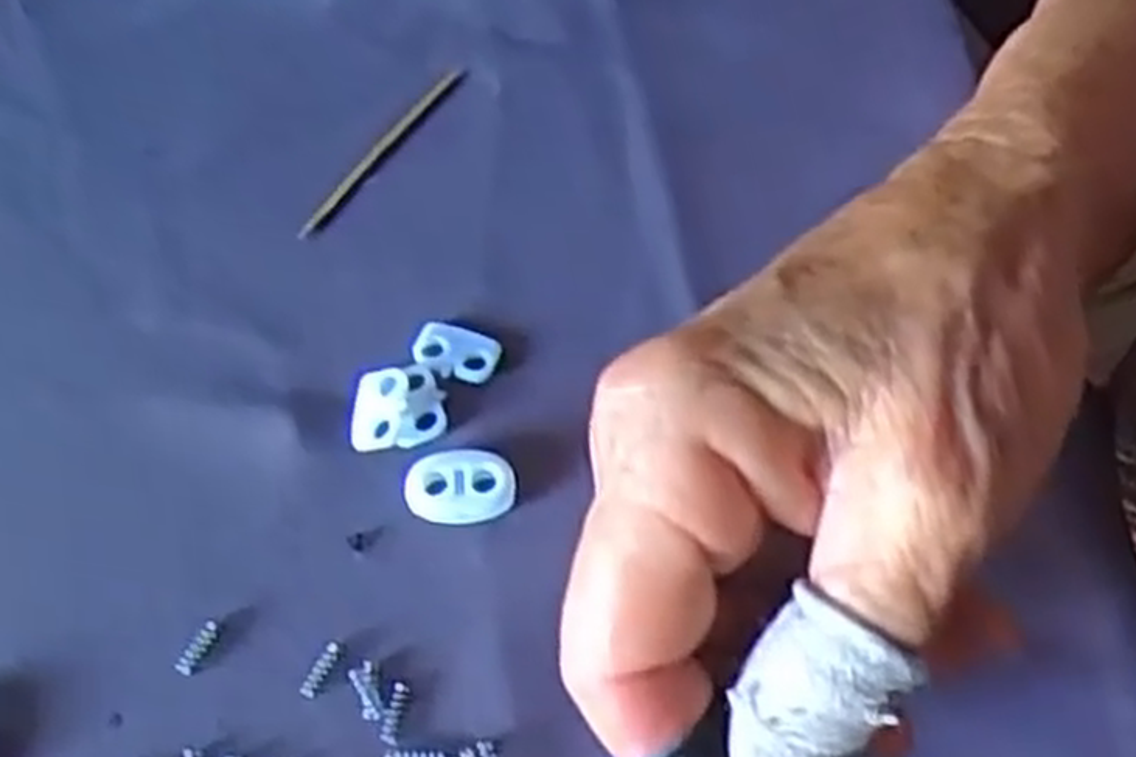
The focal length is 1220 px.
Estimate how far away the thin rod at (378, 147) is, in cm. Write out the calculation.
Opposite edges: (459, 68), (298, 238)
Real size ≈ 5.6 cm
Apparent size = √((459 − 298)² + (238 − 68)²) = 234 px
Distance = focal length × real size ÷ apparent size = 1220 × 5.6 ÷ 234 = 29.2 cm
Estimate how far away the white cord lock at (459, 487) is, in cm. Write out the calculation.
Opposite edges: (402, 487), (517, 486)
Real size ≈ 2.4 cm
Apparent size = √((517 − 402)² + (487 − 486)²) = 115 px
Distance = focal length × real size ÷ apparent size = 1220 × 2.4 ÷ 115 = 25.5 cm
